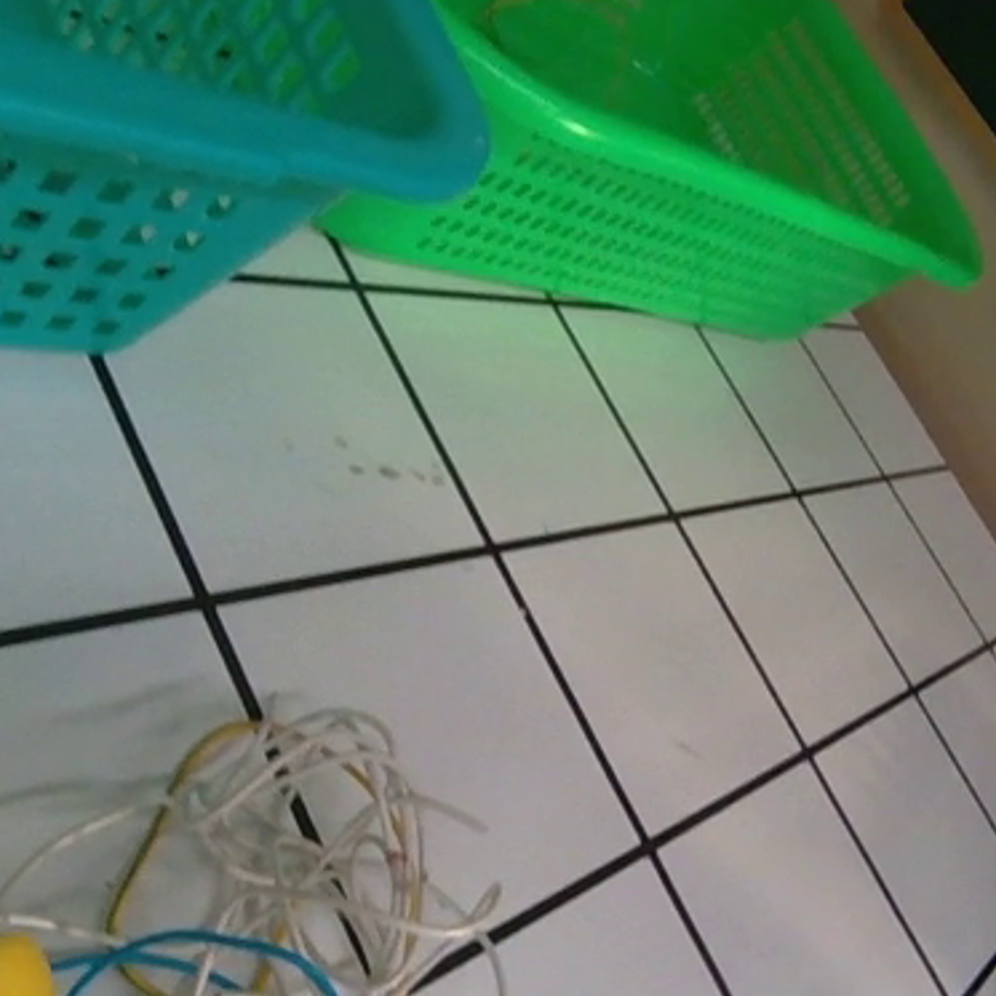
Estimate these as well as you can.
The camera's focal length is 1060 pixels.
Which side of centre would the green basket located at (x=708, y=161) appear on in a copy of this photo wrongly mirrored left-to-right once, left or right?
Answer:
left
With the gripper at the image centre, which of its sides is more likely to bump the teal basket located at (x=78, y=193), right or left?
Answer:
left
